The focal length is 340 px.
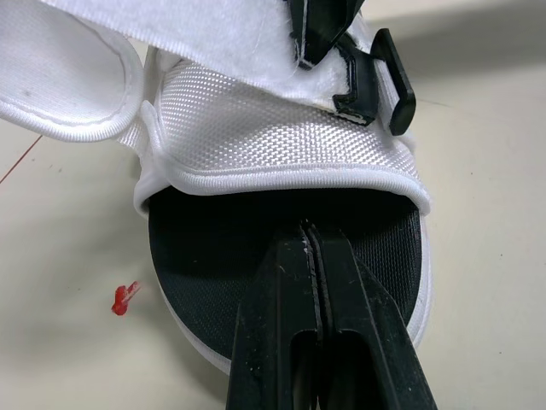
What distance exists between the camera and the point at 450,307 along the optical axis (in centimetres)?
9.6

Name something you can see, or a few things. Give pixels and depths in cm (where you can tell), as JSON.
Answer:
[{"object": "sandal", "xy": [281, 128], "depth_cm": 8.5}, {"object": "glossy black plastic buckle", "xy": [375, 81], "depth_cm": 9.2}, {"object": "fuzzy cloth strap", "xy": [197, 29], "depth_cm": 6.8}, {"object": "matt black textured footbed", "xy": [223, 240]}]

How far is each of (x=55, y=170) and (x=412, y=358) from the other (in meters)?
0.216

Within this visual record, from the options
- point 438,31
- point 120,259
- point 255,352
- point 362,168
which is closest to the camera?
point 255,352

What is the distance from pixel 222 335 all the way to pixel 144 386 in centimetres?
3.2

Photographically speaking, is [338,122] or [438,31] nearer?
[338,122]

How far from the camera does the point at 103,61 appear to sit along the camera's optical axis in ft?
0.338

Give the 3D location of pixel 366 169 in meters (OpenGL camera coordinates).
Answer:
(0.024, 0.009, -0.085)

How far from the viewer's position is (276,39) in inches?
3.09

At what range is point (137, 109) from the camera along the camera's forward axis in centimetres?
11.3

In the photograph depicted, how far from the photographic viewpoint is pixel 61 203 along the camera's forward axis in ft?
0.580

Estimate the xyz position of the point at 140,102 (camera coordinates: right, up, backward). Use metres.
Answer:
(-0.045, 0.035, -0.112)

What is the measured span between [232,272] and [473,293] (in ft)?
0.235

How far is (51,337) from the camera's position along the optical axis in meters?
0.125

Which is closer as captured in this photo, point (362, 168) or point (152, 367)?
point (362, 168)

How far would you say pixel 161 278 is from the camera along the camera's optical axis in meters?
0.111

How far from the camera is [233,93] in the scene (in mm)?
92

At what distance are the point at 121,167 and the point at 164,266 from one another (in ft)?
0.306
